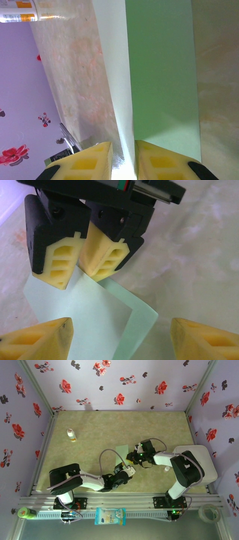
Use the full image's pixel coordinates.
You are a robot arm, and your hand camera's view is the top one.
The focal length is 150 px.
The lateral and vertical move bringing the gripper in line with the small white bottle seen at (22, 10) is 24cm to the left and 10cm up.
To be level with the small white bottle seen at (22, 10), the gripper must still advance 33cm.
